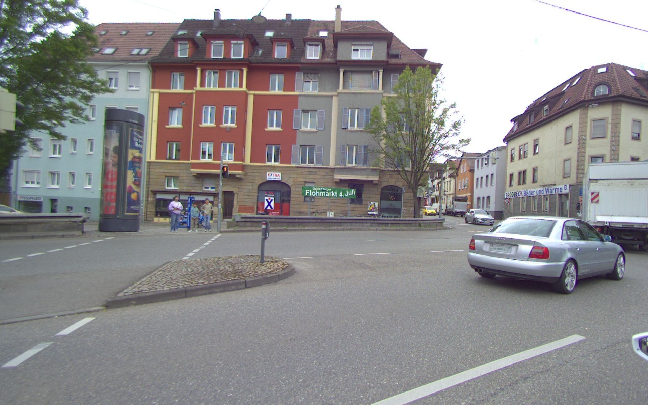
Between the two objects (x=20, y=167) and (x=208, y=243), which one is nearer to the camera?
(x=208, y=243)

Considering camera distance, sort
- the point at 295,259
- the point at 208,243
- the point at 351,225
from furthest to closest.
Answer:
the point at 351,225, the point at 208,243, the point at 295,259

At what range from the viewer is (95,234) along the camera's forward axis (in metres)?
12.2

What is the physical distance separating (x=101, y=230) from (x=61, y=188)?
87.9ft

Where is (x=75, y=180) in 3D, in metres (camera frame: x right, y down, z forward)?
(-24.74, -2.29, 32.80)

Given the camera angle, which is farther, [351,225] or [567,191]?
[567,191]

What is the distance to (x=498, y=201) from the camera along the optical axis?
161 feet

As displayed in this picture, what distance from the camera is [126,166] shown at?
13.6 meters

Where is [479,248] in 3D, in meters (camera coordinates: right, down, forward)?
(2.86, 0.78, 6.21)

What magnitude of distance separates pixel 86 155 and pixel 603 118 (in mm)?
48969

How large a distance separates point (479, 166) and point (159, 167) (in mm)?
47511

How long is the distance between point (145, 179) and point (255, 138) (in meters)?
11.5

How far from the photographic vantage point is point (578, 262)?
6421 mm

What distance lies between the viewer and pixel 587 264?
6.79 meters

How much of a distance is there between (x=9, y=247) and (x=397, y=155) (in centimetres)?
2684

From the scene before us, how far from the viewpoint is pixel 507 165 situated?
45268mm

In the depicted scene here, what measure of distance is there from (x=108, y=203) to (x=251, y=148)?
18.9 m

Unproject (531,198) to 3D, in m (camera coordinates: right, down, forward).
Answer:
(24.15, -0.75, 39.20)

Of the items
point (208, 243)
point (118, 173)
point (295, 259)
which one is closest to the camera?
point (295, 259)

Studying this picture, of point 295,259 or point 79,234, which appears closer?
point 295,259

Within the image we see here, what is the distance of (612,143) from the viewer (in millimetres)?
29603

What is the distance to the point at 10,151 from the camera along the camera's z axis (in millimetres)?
12031

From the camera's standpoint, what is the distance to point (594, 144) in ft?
99.7
